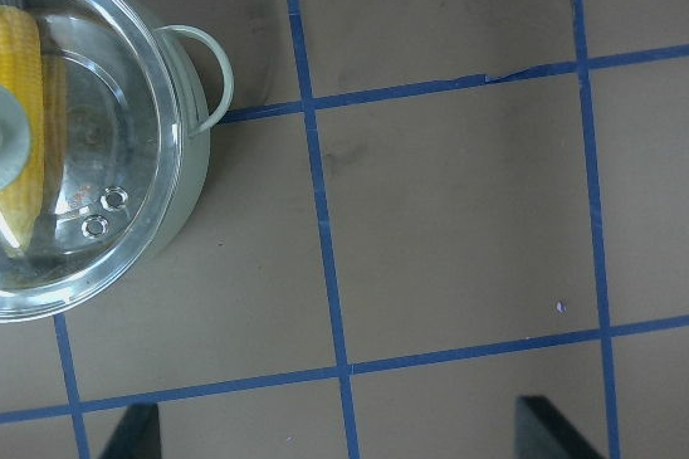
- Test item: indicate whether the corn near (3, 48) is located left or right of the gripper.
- left
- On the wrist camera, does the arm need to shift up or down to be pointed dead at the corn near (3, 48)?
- up
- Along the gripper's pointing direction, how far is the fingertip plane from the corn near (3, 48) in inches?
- approximately 10.0 inches
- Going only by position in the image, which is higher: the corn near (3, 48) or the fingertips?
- the corn near (3, 48)
